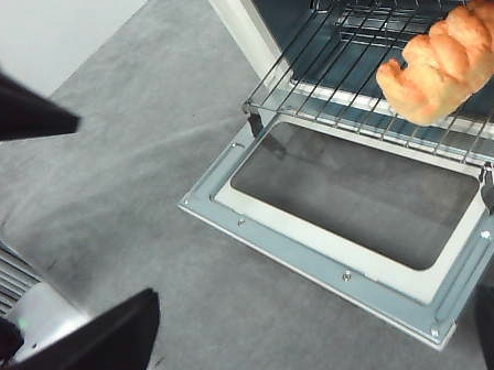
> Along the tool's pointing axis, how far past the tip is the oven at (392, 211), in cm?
29.3 cm.
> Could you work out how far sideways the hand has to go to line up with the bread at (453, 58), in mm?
Right: 93 mm.
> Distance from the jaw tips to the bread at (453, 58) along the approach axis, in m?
0.244 m.
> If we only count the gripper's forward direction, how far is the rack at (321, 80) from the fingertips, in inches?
14.6 in.
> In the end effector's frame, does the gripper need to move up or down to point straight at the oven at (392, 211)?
Down.
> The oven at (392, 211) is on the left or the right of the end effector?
Right.
